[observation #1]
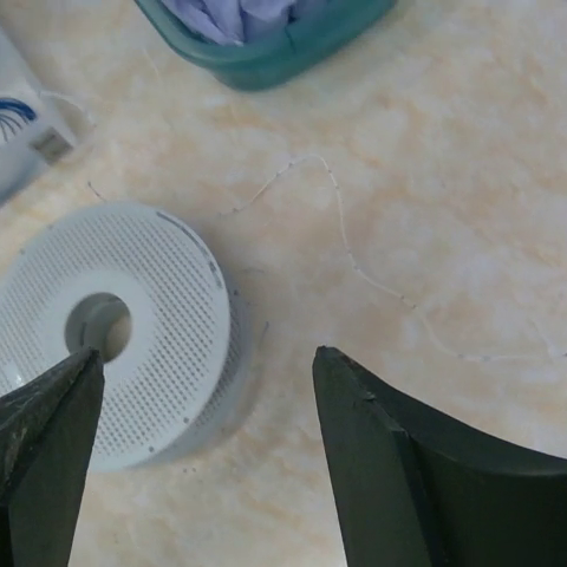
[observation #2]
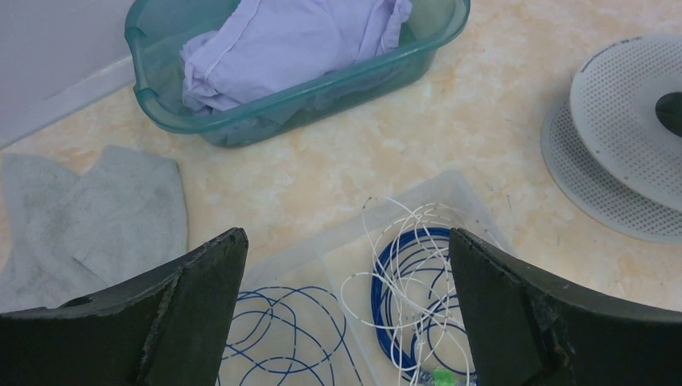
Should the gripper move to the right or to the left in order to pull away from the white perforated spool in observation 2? Left
